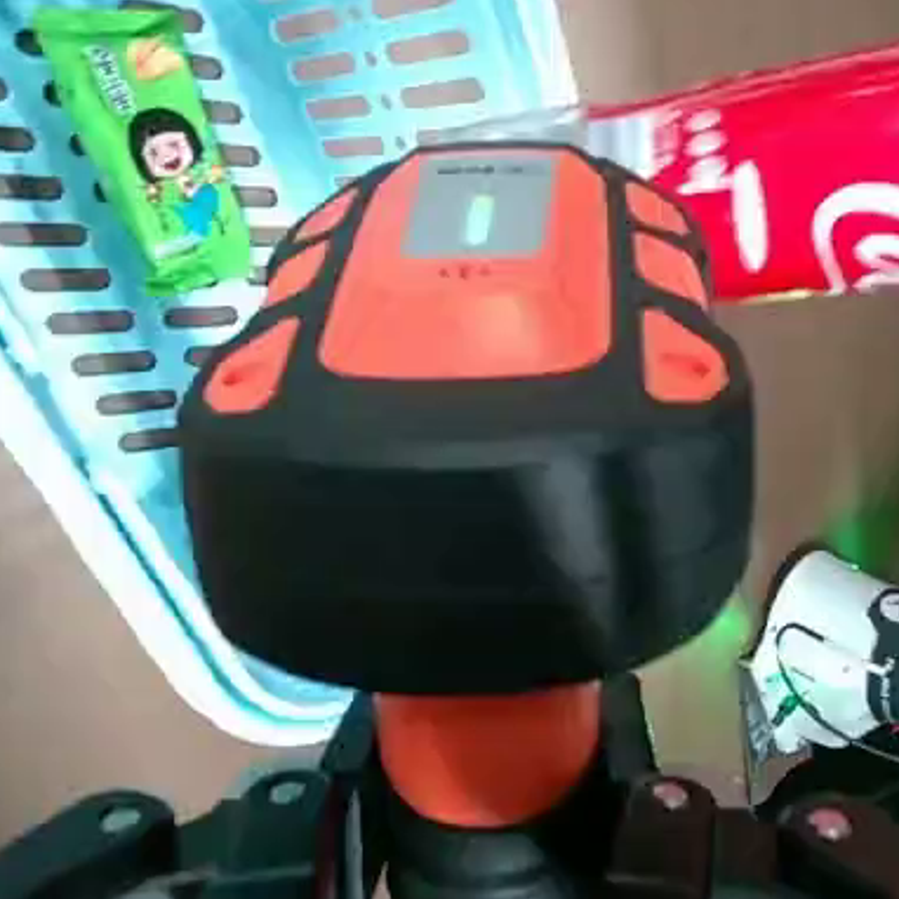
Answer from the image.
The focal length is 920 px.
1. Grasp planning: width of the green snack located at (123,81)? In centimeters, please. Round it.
~5cm
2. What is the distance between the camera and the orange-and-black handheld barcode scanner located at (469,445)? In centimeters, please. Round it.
~8cm
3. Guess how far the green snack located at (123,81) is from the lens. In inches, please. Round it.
~15in
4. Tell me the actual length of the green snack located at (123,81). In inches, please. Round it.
~5in
